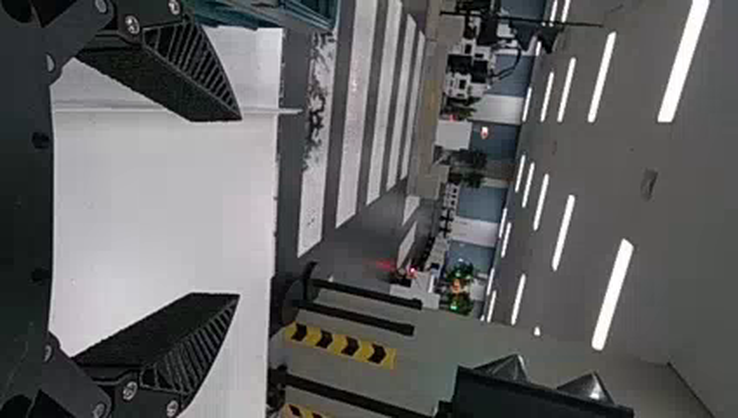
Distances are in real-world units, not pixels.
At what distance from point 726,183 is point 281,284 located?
299.7cm

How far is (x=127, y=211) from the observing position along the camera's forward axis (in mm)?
385

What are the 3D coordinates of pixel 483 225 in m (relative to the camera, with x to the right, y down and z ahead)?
(4.256, 0.686, 14.130)

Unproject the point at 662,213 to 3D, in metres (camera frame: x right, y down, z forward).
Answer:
(2.463, 0.052, 3.143)

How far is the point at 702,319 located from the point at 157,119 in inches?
127.85

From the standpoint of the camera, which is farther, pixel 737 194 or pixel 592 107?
pixel 592 107

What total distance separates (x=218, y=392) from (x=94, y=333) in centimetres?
29.1

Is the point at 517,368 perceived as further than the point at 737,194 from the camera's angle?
No

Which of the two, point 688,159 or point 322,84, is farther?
point 688,159

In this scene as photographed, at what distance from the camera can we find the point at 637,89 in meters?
4.13

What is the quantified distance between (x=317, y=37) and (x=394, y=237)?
4.35 meters

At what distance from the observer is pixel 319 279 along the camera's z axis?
3.01 meters

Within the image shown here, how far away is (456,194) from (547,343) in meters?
11.71

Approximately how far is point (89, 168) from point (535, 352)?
116.94 inches

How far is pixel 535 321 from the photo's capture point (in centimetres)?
677.5

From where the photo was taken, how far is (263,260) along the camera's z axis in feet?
2.20

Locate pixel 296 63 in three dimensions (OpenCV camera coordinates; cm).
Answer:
(-42.0, -83.4, 218.5)

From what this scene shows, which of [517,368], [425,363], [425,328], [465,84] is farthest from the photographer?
[465,84]

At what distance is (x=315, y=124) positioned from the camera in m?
2.57

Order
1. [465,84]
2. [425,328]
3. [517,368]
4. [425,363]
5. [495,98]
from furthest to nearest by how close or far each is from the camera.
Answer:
[495,98] → [465,84] → [425,328] → [425,363] → [517,368]

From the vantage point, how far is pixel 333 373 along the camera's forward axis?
259.6cm

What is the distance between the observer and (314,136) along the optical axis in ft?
8.48

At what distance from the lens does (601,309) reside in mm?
3985
